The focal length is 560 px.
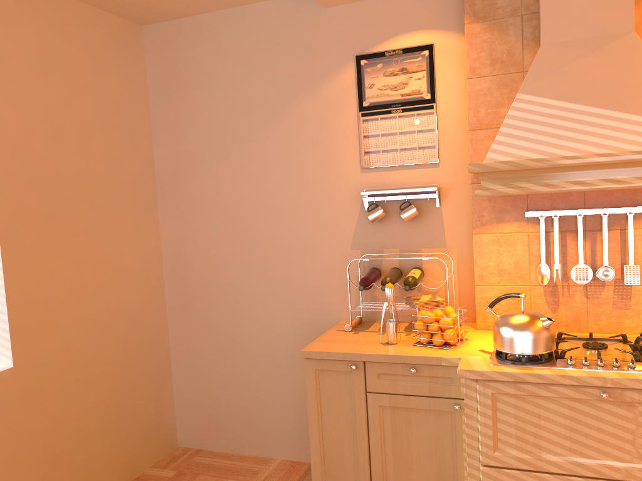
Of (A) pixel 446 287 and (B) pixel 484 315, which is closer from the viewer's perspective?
(B) pixel 484 315

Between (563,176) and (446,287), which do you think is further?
(446,287)

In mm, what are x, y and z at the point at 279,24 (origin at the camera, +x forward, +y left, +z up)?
(3122, 234, 1216)

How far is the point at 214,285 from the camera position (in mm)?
3441

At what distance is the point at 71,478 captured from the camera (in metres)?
2.82

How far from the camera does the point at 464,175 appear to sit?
2.85 meters

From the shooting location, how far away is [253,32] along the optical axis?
125 inches

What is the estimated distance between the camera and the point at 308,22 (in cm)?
306

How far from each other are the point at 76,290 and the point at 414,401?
1.79 m

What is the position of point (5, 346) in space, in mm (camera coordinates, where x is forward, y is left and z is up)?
(2529, 1433, -483)

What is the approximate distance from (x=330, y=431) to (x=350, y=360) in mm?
381

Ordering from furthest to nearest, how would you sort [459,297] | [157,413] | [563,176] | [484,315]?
[157,413] → [459,297] → [484,315] → [563,176]

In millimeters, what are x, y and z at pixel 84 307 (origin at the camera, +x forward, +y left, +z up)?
(2933, 1248, -355)

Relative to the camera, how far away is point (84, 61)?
118 inches

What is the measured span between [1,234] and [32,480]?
1163 millimetres

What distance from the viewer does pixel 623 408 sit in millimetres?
2011

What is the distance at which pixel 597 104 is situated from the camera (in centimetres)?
212

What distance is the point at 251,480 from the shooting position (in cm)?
316

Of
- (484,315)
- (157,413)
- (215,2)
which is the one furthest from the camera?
(157,413)

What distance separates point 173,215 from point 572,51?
239 centimetres

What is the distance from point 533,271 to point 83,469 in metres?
2.49

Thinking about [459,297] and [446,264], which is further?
[459,297]

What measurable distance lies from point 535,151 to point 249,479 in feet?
7.70
